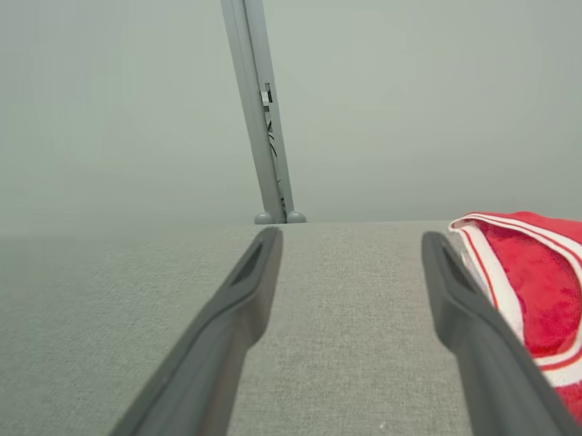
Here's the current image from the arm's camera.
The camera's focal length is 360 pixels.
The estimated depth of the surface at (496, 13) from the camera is 20.0 in.
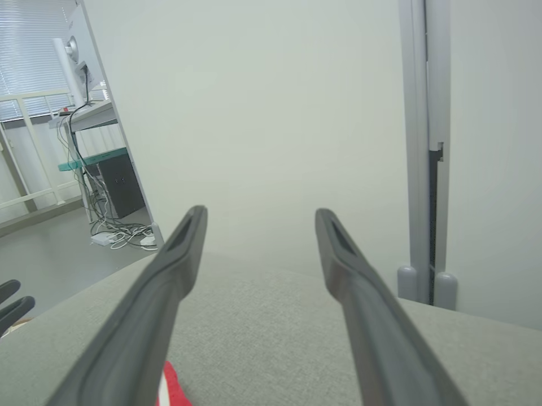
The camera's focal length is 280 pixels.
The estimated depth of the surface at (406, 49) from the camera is 18.1 in.
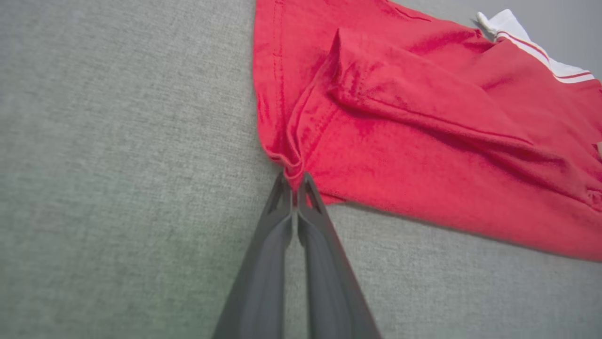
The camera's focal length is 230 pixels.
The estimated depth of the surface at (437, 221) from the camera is 5.2 in.
